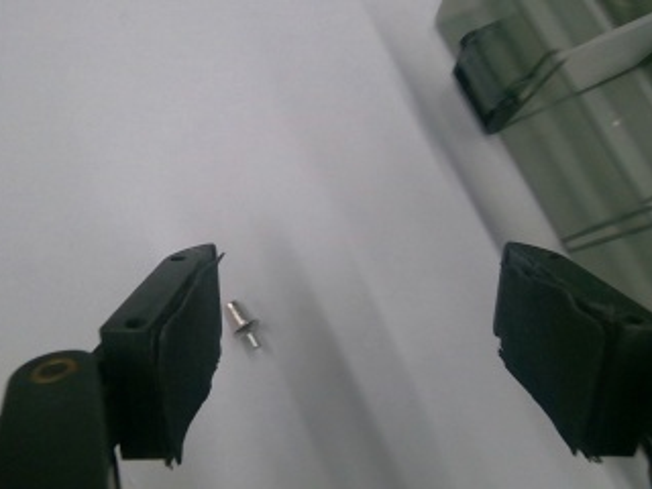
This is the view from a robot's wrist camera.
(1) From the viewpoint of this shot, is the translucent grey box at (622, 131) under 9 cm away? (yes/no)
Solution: No
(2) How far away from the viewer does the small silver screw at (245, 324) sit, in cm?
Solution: ~13.7 cm
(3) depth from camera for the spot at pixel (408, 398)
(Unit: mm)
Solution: ~140 mm
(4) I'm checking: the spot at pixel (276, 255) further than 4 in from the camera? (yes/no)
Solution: Yes
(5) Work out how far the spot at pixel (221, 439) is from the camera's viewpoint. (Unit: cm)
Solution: ~13.4 cm
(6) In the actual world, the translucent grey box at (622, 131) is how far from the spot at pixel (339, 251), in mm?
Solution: ~113 mm
